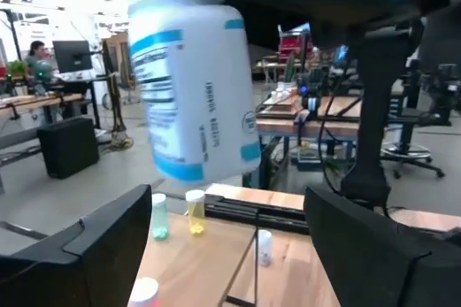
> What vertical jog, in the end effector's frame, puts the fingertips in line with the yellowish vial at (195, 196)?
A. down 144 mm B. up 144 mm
A.
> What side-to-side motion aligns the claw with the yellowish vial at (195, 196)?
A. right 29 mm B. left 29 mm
B.
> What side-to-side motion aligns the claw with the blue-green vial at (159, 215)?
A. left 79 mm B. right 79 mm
A.
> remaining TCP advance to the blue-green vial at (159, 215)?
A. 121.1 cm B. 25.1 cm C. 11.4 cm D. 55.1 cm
B.
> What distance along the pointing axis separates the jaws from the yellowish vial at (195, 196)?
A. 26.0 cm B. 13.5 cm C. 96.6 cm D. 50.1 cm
A.
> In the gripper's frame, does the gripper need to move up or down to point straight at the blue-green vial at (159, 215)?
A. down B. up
A.
